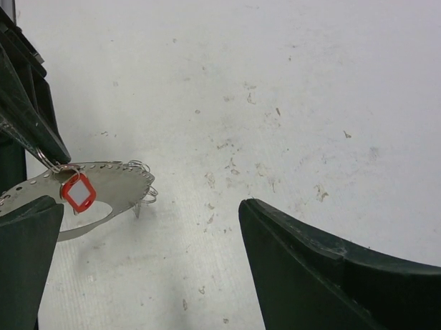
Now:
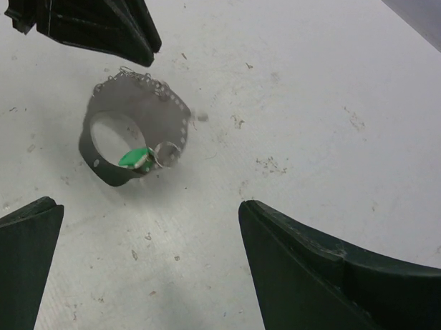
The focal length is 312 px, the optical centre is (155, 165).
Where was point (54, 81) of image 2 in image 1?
[147, 113]
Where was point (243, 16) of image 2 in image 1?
[352, 78]
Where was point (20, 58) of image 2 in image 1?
[121, 85]
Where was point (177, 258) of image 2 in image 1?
[225, 321]
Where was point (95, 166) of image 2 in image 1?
moved
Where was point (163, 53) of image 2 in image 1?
[257, 105]
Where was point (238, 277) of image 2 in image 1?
out of view
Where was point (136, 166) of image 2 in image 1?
moved
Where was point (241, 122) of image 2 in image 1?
[325, 195]
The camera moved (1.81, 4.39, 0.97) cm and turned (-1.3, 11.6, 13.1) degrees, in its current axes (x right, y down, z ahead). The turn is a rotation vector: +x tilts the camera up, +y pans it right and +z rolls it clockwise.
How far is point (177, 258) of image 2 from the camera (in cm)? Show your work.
In image 1: (225, 321)
Lens distortion: small
Corrected for the turn = (225, 321) rotated by (1.3, -11.6, -13.1) degrees = (192, 295)
Parallax in y = 295 - 258 = 37 px
Pixels from centre = 295 - 165 = 130 px
Depth = (focal length * move down - pixels from centre * move ahead) / parallax = (312 * 4.39 - 130 * 0.97) / 37 = (1369.68 - 126.1) / 37 = 1243.58 / 37 = 33.6 cm
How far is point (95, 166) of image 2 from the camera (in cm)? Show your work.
In image 1: it moved, so can't triangulate
Depth by eye ~ 35.9 cm
